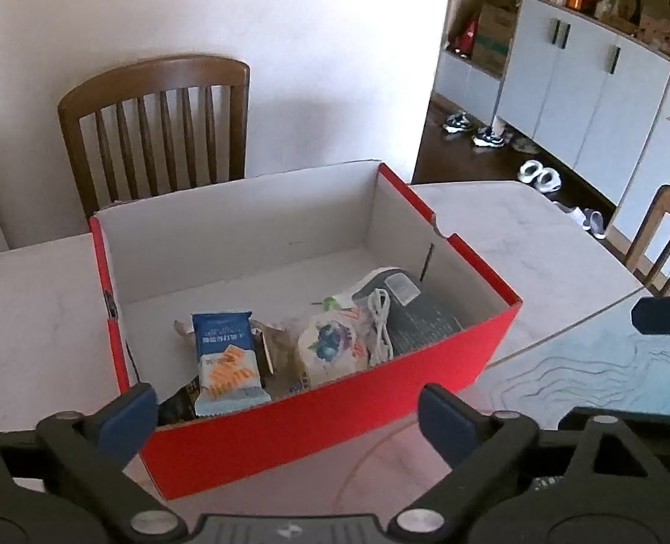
Along the camera's depth axis, how much farther is the wooden chair located at (167, 124) than pixel (130, 468)?
That's about 712 mm.

camera-to-pixel (20, 251) minus camera-to-dark grey pouch located at (419, 317)?
Just about 69 mm.

Which is closest to the camera between the red cardboard box located at (340, 410) and the patterned mat located at (624, 368)?
The red cardboard box, it seems.

So how far away from us is the blue-and-orange cracker packet located at (227, 356) in this picture?
Looks like 308 mm.

closest to cam between pixel (157, 310) and the blueberry snack pouch located at (328, 347)?
It looks like the blueberry snack pouch located at (328, 347) is nearer.

Pixel (370, 191) — depth?
460 mm, roughly.

How much more remote from the camera is pixel (159, 176) than pixel (617, 526)?
1019 mm behind.

